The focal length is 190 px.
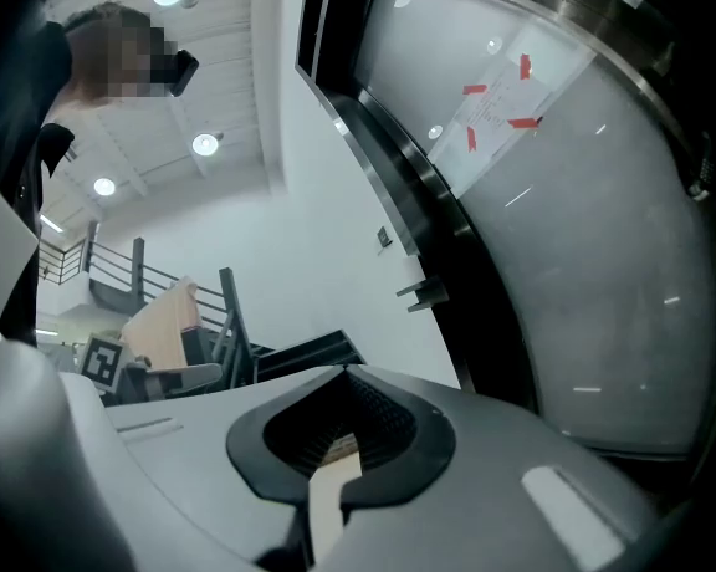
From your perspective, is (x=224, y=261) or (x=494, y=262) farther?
(x=224, y=261)

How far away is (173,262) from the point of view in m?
3.097

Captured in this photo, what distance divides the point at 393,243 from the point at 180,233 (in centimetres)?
509.7

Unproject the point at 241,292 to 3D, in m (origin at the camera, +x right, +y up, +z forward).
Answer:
(-2.332, -0.163, 3.376)

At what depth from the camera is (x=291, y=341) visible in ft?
11.279

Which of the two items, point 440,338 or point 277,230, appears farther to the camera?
point 277,230

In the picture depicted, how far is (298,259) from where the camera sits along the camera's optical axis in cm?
376.0

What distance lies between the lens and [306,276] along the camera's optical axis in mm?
3715

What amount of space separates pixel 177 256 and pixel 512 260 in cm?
534.4

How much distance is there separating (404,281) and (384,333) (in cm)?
56.2

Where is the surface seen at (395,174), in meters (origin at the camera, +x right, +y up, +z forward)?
(0.177, 0.498, 0.759)

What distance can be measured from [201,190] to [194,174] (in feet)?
2.637

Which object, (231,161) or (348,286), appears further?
(231,161)

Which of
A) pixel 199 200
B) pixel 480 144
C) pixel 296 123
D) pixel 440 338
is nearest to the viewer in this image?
pixel 480 144

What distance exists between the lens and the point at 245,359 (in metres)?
2.021

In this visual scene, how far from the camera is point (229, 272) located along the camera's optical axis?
89.58 inches

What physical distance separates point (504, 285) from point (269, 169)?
217.84 inches

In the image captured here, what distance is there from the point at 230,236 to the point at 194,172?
2.767 meters

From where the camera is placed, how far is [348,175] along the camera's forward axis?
1.073 metres

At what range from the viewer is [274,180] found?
4.098 m

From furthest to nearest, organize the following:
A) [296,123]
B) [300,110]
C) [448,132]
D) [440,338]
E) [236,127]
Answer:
[236,127], [296,123], [300,110], [440,338], [448,132]

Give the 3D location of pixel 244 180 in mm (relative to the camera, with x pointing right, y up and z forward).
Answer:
(-2942, 2721, 3942)

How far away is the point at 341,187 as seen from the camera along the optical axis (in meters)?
1.230
